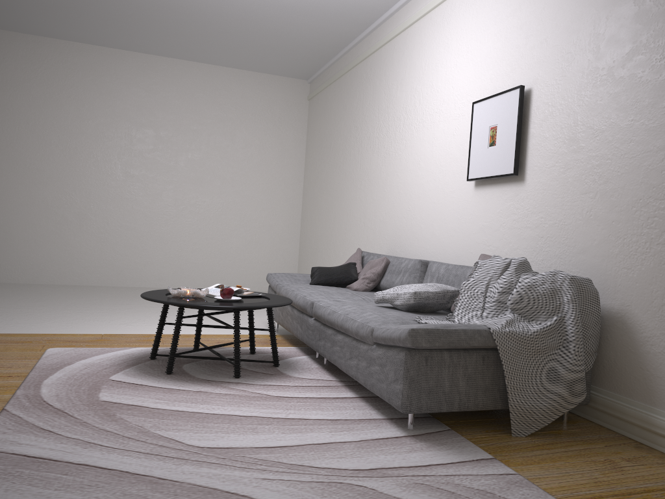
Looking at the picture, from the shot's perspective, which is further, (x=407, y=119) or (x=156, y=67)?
(x=156, y=67)

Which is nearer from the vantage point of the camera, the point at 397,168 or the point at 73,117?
the point at 397,168

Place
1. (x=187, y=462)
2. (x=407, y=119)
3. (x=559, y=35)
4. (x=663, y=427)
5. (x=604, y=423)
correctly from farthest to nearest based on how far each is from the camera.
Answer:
(x=407, y=119) → (x=559, y=35) → (x=604, y=423) → (x=663, y=427) → (x=187, y=462)

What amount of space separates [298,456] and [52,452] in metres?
0.90

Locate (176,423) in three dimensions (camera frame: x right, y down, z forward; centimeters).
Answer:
(-78, 76, 252)

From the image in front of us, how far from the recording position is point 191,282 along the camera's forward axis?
325 inches

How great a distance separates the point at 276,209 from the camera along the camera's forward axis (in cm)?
863

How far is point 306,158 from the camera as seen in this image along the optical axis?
869 centimetres

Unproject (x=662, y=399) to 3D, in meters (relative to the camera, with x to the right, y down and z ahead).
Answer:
(1.41, 0.68, 2.64)

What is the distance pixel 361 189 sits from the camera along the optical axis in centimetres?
642

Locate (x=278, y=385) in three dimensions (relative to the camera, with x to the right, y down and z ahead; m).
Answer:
(-0.44, 0.77, 3.26)

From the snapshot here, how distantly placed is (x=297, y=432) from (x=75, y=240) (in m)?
6.32

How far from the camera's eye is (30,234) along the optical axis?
24.6ft

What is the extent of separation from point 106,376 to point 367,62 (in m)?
4.57

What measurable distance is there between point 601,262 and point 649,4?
4.27 ft

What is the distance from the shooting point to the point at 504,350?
2666mm

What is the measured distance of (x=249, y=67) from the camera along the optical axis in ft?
27.1

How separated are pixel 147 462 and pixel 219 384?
43.9 inches

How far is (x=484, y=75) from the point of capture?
13.8 feet

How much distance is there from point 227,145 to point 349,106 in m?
2.25

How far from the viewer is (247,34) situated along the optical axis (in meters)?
6.83

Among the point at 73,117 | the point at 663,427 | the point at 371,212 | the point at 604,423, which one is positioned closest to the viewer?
the point at 663,427

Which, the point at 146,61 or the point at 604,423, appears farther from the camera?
the point at 146,61
